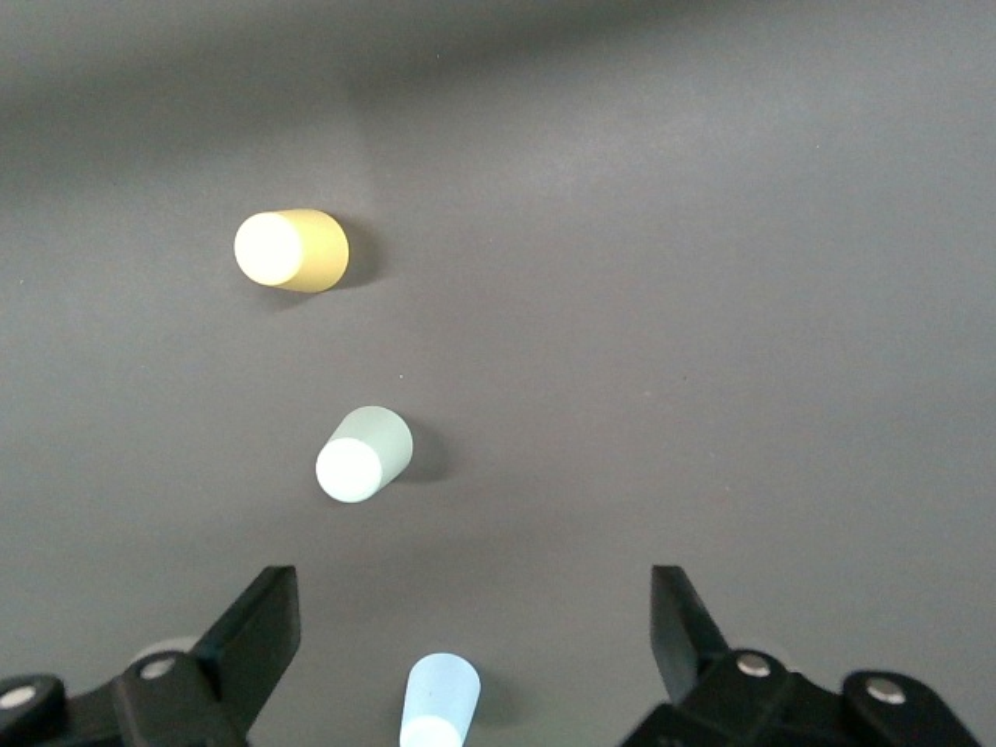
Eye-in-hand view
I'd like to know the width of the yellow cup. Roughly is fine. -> about 64 mm
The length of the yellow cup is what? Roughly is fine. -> about 100 mm
